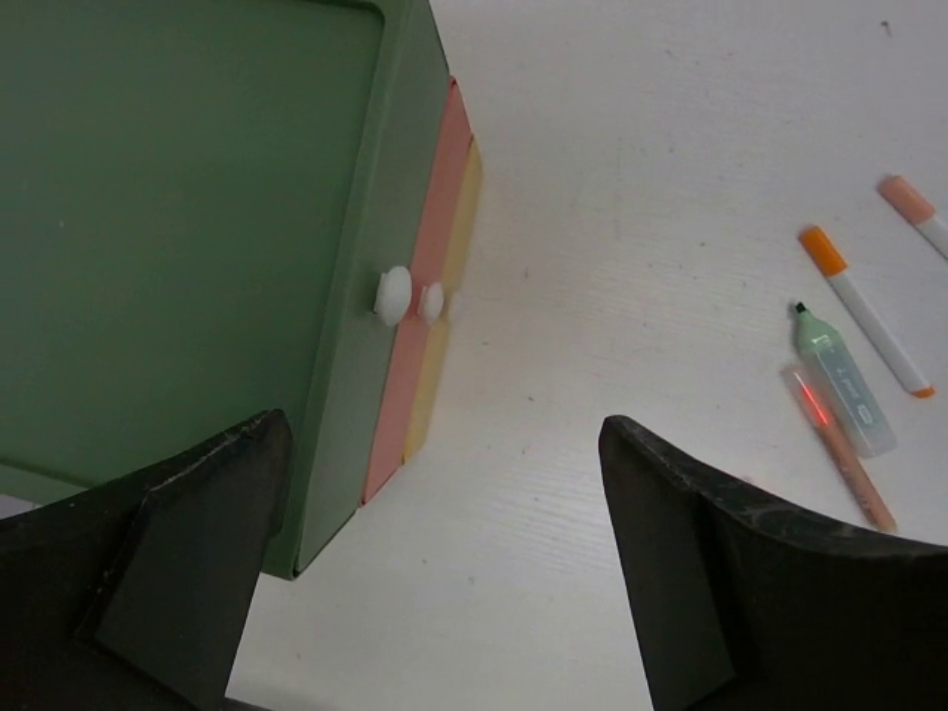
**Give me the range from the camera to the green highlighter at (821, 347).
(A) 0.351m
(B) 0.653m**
A

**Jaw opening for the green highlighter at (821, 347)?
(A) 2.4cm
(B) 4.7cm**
A

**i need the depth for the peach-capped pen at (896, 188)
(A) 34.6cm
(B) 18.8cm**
A

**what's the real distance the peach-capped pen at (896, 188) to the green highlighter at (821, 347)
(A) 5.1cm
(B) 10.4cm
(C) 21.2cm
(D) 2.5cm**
B

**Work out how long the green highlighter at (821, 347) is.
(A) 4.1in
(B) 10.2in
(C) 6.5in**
A

